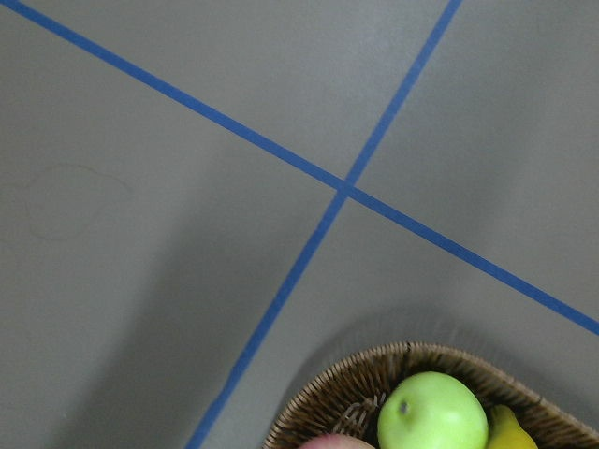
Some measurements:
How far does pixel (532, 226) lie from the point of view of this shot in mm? 373
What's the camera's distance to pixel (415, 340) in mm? 357
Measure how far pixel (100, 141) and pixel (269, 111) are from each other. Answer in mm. 146
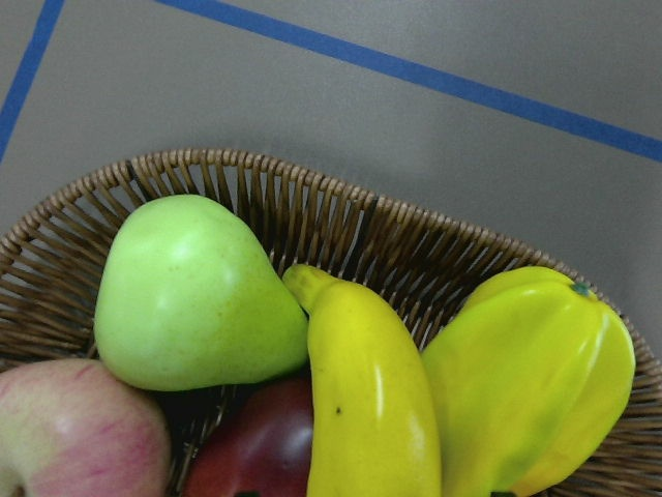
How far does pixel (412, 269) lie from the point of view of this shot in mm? 210
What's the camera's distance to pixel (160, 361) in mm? 161
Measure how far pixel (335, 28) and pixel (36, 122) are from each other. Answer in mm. 160
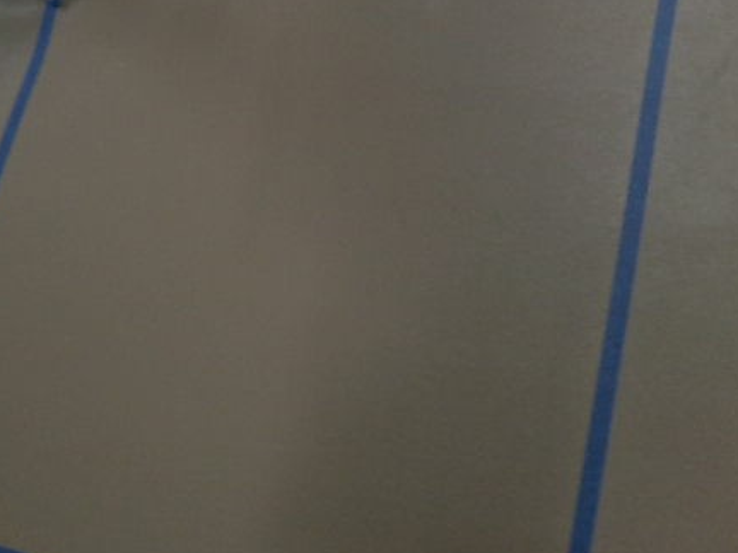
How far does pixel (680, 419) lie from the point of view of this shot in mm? 405
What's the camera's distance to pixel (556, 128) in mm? 453
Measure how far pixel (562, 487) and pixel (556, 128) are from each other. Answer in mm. 195
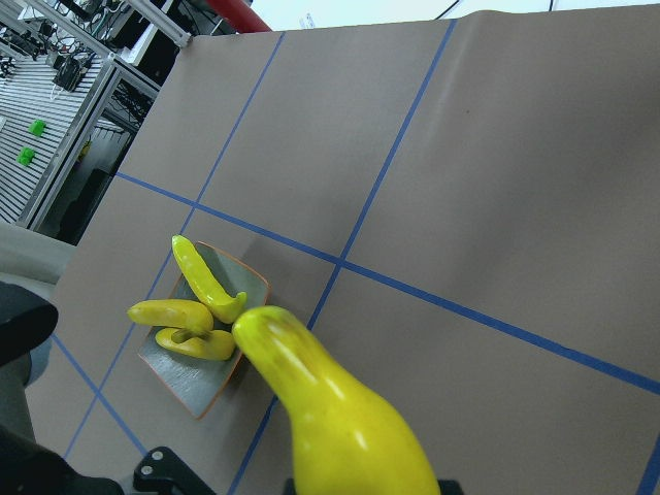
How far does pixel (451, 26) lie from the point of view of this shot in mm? 700
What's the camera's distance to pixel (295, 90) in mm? 876
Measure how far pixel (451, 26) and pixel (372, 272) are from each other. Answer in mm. 387
